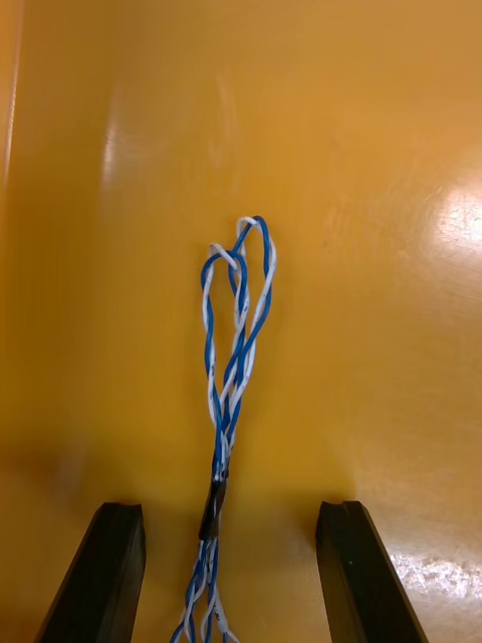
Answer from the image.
real distance the spot at <258, 27> to the spot at <40, 569> ... 14.2 cm
real distance the spot at <73, 246> to the spot at <226, 109> ... 4.4 cm
real distance the spot at <131, 278> to the spot at <321, 194> ... 4.6 cm
camera distance the spot at <40, 569> minus the spot at <258, 27> ... 2.7 cm
the spot at <321, 194> distance to camera ... 8.6 cm
the spot at <131, 278> distance to camera ... 9.0 cm
the spot at <226, 109> distance from viewpoint ... 8.3 cm
